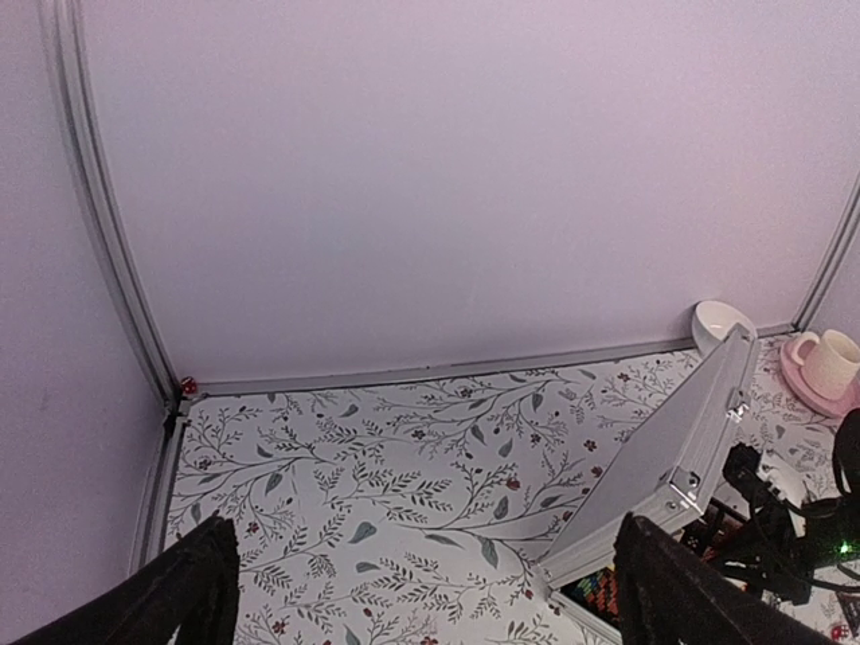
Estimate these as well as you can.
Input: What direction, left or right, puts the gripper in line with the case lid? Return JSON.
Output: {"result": "right"}
